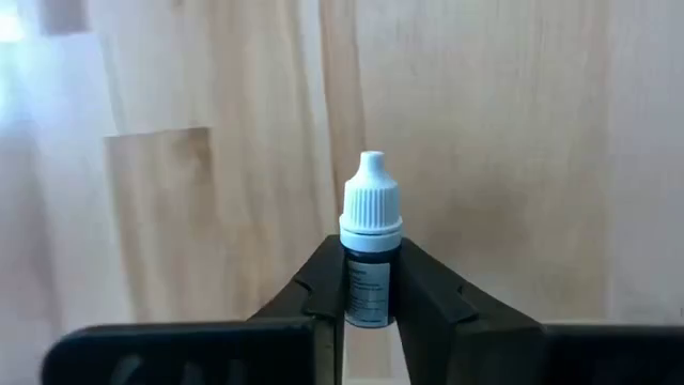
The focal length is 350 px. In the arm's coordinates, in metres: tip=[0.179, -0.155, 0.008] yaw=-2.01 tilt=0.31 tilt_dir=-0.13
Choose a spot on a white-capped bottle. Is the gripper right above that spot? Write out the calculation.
White-capped bottle: pixel (371, 241)
Spot straight below the gripper: (376, 256)
Error right in the picture ≈ -0.001 m
Error up in the picture ≈ 0.009 m
Picture right, in the arm's axes = (cos(yaw), sin(yaw)) = (cos(-2.01), sin(-2.01)) = (-0.425, -0.905)
Picture up, in the arm's axes = (-sin(yaw), cos(yaw)) = (0.905, -0.425)
Move = error right · picture right + error up · picture up = -0.001 · (-0.425, -0.905) + 0.009 · (0.905, -0.425) = (0.009, -0.003) m
Goal = tip + move = (0.179, -0.155) + (0.009, -0.003) = (0.188, -0.158) m
Length of the move = √(0.009² + (-0.003)²) = 0.009 m
Lined up (within 0.02 m)? 0.009 < 0.02, so yes
